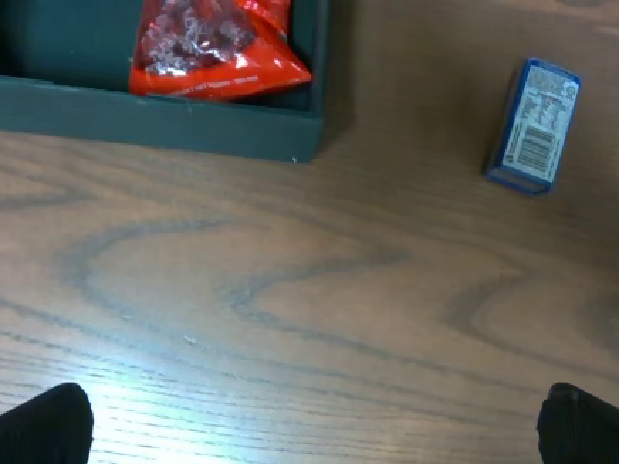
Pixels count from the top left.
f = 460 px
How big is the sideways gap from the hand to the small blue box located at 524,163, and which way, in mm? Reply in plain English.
The arm's lateral step to align the jaws with the small blue box located at 524,163 is 127 mm to the right.
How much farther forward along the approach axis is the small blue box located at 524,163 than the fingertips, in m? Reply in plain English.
Along where the gripper points, the separation between its tips and the small blue box located at 524,163 is 0.206 m.
